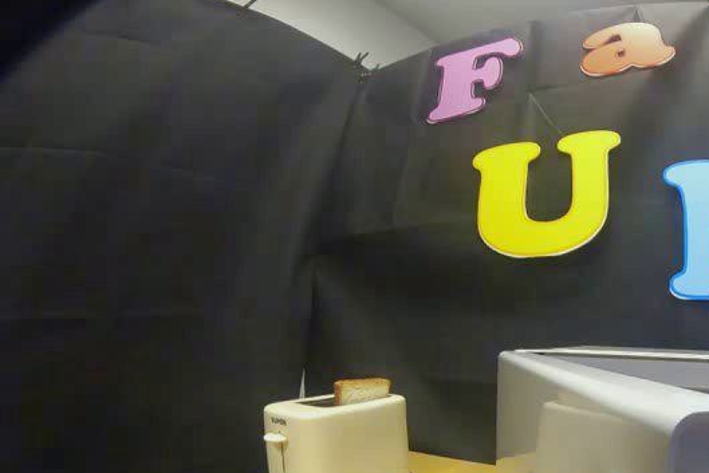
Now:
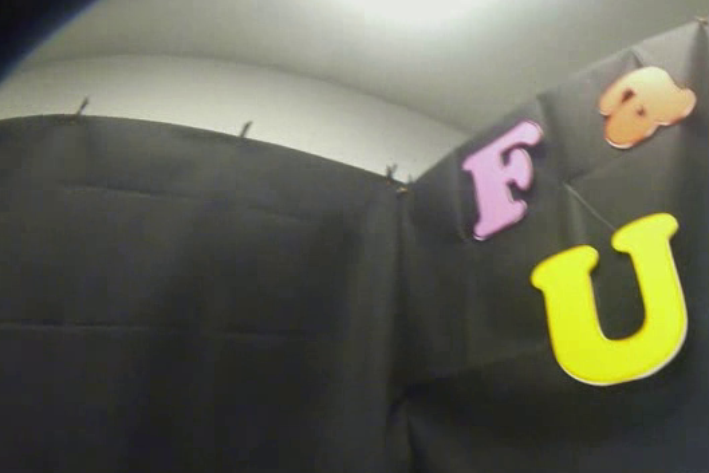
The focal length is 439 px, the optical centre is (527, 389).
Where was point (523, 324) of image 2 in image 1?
[453, 197]
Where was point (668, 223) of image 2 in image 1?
[612, 138]
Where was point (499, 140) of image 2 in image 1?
[479, 47]
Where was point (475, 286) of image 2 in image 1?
[414, 160]
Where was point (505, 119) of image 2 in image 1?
[491, 33]
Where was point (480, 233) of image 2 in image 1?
[433, 118]
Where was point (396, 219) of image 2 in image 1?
[353, 96]
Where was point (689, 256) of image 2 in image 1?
[623, 169]
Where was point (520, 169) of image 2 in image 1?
[491, 73]
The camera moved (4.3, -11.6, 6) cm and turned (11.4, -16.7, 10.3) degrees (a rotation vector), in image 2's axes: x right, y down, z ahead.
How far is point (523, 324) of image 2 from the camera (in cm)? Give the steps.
Same point in image 1: (453, 197)
Lens distortion: too large to triangulate
Depth by eye ~ 86.2 cm
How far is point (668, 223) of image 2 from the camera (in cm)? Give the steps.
Same point in image 1: (612, 138)
Lens distortion: too large to triangulate
Depth by eye ~ 67.0 cm
